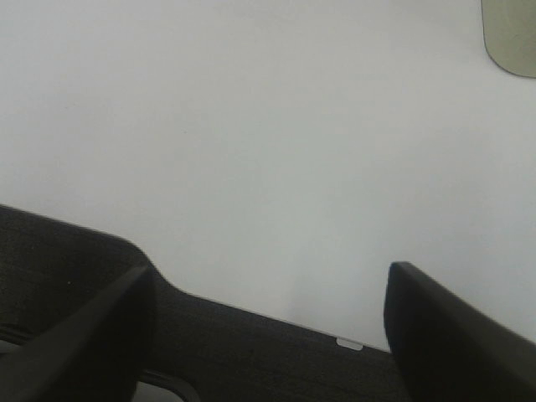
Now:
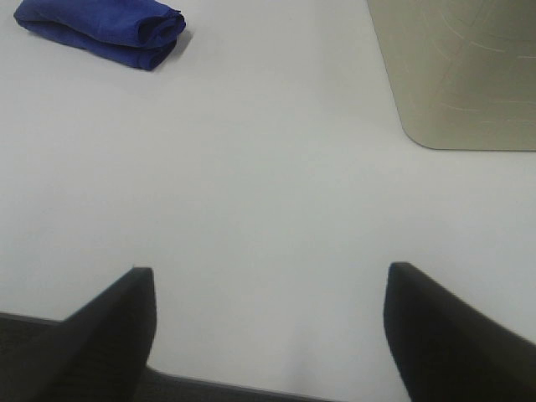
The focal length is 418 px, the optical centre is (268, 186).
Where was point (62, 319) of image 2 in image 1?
[81, 225]
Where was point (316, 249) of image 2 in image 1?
[356, 183]
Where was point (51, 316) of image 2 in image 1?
[70, 220]
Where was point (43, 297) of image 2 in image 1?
[62, 199]
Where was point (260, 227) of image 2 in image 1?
[297, 150]
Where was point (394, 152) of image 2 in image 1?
[469, 76]
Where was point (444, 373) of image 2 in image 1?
on the gripper
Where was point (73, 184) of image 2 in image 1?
[94, 76]
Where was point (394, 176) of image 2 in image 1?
[462, 105]
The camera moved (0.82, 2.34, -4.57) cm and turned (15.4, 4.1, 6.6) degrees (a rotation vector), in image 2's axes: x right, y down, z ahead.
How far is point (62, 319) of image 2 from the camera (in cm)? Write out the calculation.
Match in image 1: (81, 225)
Lens distortion: small
With the camera's turn undone = (81, 225) rotated by (-15.4, -4.1, -6.6) degrees = (42, 374)
Shift in y = 374 − 319 = 55 px
Pixels from centre = 374 − 186 = 188 px
Depth = (focal length × move down − pixels from centre × move ahead) / shift = (418 × 2.34 − 188 × (-4.57)) / 55 = (978.12 − (-859.16)) / 55 = 1837.28 / 55 = 33.4 cm
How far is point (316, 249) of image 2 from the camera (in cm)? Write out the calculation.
Match in image 1: (356, 183)
Lens distortion: small
With the camera's turn undone = (356, 183) rotated by (-15.4, -4.1, -6.6) degrees = (333, 288)
Shift in y = 288 − 249 = 39 px
Pixels from centre = 288 − 186 = 102 px
Depth = (focal length × move down − pixels from centre × move ahead) / shift = (418 × 2.34 − 102 × (-4.57)) / 39 = (978.12 − (-466.14)) / 39 = 1444.26 / 39 = 37.0 cm
